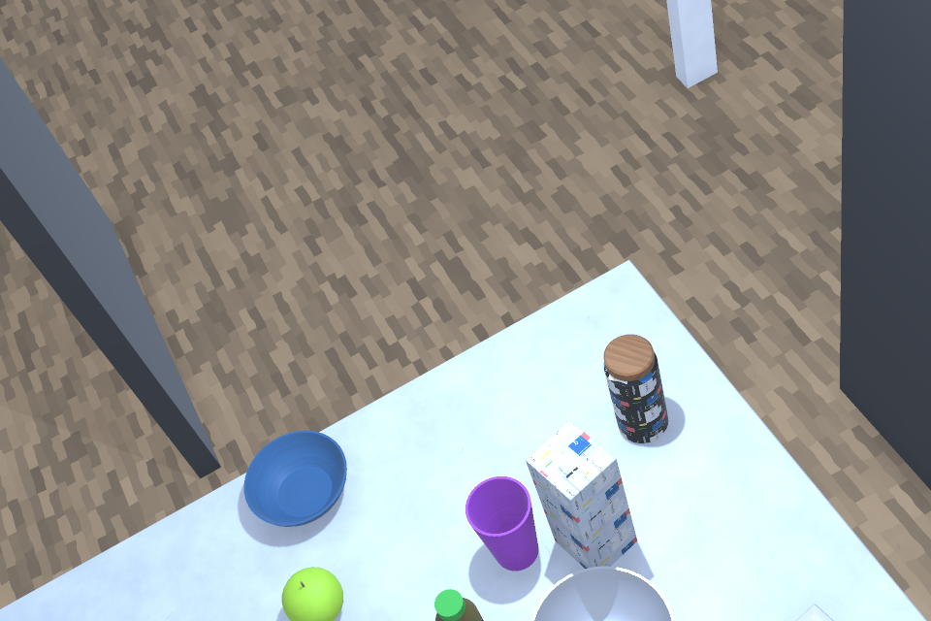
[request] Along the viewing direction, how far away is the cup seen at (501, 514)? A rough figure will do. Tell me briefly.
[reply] 5 feet.
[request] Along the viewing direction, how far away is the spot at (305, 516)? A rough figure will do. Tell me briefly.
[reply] 5 feet.
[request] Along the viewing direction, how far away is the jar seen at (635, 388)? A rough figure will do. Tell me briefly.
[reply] 5 feet.
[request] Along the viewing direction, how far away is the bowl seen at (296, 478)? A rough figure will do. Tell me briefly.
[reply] 5 feet.
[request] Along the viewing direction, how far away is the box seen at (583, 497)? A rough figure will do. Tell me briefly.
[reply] 4 feet.
